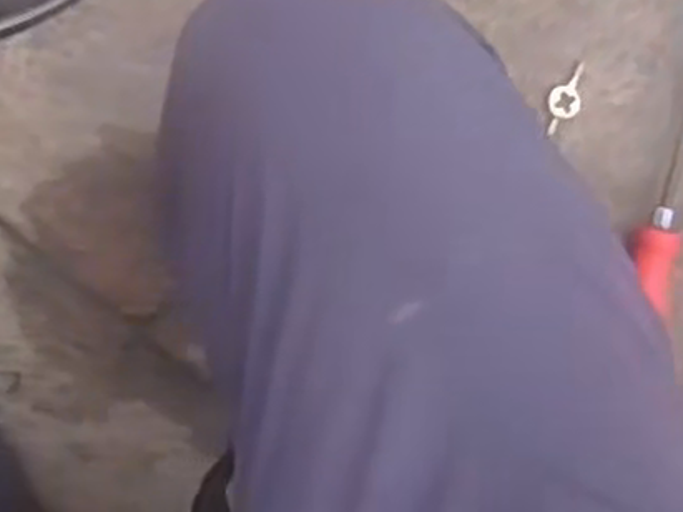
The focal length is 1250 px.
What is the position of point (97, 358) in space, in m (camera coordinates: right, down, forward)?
(-0.132, 0.056, 0.703)

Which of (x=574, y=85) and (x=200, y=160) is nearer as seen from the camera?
(x=200, y=160)

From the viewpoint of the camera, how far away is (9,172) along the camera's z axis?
27.43 inches

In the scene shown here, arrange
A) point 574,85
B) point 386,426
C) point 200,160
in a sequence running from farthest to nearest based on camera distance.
point 574,85 > point 200,160 > point 386,426

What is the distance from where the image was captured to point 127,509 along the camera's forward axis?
0.711m

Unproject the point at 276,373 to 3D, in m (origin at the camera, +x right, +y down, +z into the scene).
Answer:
(-0.022, 0.040, 0.437)

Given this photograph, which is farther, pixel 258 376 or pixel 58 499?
pixel 58 499

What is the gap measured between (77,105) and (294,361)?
0.311 meters

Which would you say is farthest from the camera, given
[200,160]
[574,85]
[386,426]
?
[574,85]

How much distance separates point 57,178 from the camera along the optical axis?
0.696m

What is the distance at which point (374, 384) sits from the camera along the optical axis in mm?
421

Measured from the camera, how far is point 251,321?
44.8cm

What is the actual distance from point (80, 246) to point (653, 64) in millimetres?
333

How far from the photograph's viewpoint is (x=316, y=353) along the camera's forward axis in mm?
430

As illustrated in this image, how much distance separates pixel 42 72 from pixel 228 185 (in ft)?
0.890

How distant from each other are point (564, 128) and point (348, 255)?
296mm

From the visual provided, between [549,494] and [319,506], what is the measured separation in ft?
0.252

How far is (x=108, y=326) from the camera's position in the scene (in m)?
0.700

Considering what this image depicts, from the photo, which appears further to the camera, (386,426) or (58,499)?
(58,499)

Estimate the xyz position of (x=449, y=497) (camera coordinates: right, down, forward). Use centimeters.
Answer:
(3.6, 8.1, 41.9)

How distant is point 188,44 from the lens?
0.482m

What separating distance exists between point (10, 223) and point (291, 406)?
322mm

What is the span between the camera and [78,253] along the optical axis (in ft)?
2.301
